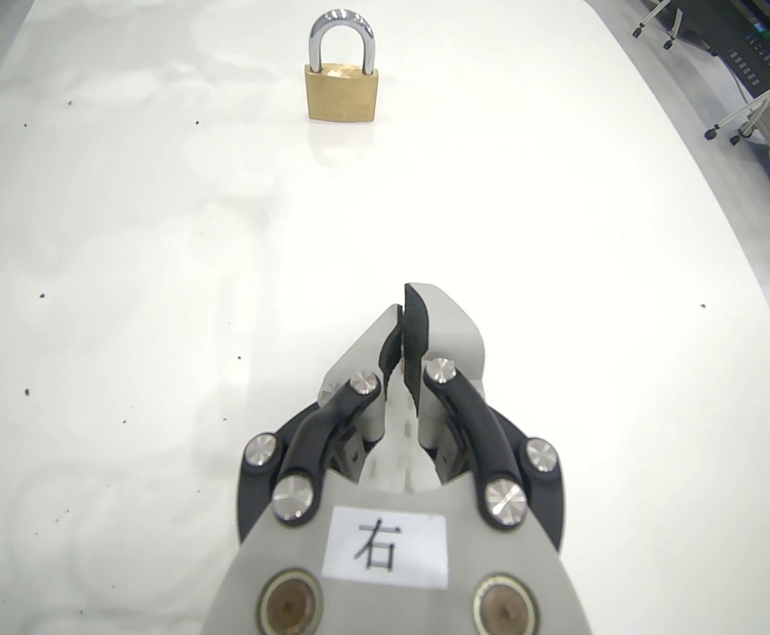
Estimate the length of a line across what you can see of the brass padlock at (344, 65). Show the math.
Actual span: about 4.4 cm
Edge pixels: (305, 65), (373, 65)
Span in the image = 373 - 305 = 68 px
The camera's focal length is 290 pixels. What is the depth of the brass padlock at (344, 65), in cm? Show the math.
Depth = focal length * actual span / span in the image = 290 * 4.4 / 68 = 18.8 cm
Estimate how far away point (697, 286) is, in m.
0.206
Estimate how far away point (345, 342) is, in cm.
15.1
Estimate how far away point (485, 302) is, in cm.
16.9
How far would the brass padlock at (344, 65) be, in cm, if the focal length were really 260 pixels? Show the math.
Depth = focal length * actual span / span in the image = 260 * 4.4 / 68 = 16.8 cm
